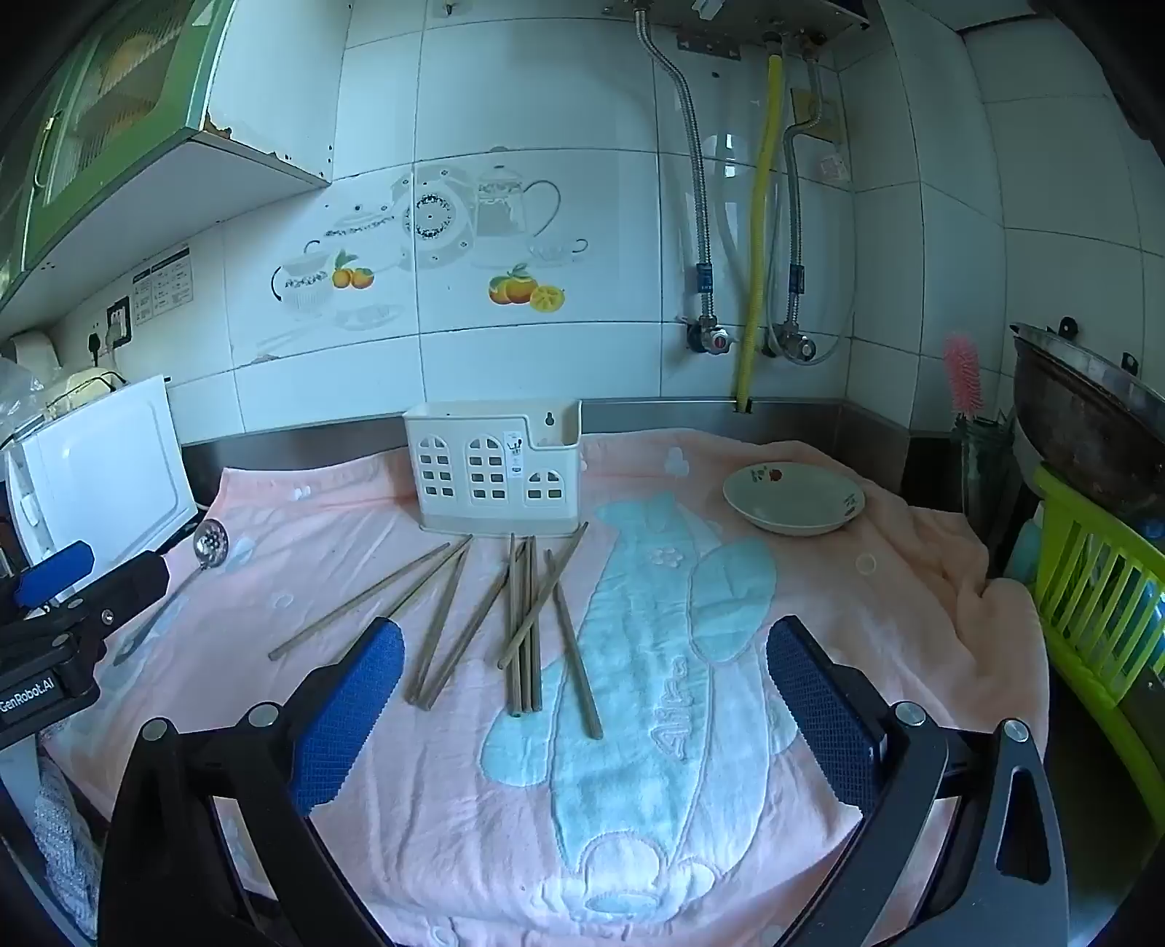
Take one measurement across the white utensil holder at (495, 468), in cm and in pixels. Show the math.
True size ≈ 15.5 cm
Edges: (492, 401), (492, 535)
Apparent size = 535 − 401 = 134 px
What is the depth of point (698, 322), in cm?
56.3
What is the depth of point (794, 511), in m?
0.515
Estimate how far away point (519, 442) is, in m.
0.457
